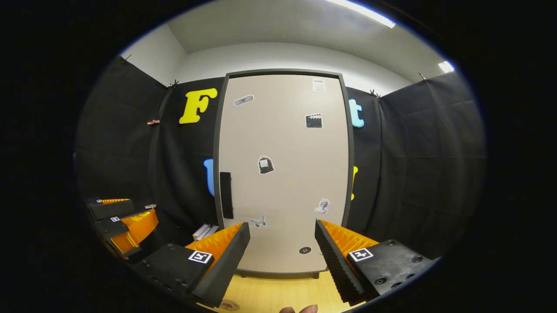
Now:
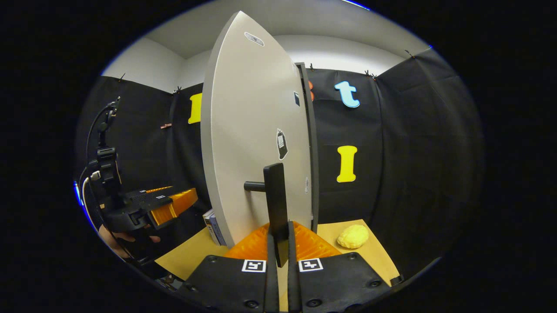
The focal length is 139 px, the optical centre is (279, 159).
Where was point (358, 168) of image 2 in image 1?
[357, 188]
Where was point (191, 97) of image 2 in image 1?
[187, 94]
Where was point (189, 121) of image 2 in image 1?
[180, 121]
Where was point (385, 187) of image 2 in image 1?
[378, 205]
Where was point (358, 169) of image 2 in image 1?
[356, 189]
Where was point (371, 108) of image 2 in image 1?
[373, 129]
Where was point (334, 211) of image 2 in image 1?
hidden
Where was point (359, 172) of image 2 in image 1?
[356, 191]
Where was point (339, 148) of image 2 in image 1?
hidden
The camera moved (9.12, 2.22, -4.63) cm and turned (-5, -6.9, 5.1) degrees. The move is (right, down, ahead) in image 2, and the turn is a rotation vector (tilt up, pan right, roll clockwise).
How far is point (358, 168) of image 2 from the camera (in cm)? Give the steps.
In image 1: (357, 188)
Lens distortion: too large to triangulate
Depth ≈ 78.9 cm
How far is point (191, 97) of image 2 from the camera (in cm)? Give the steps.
In image 1: (187, 94)
Lens distortion: too large to triangulate
Depth ≈ 80.2 cm
